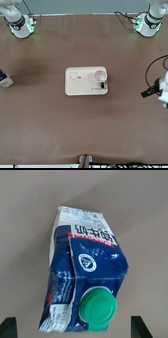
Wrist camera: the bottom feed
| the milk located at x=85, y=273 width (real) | 0.07 m. |
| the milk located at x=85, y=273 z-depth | 0.15 m. |
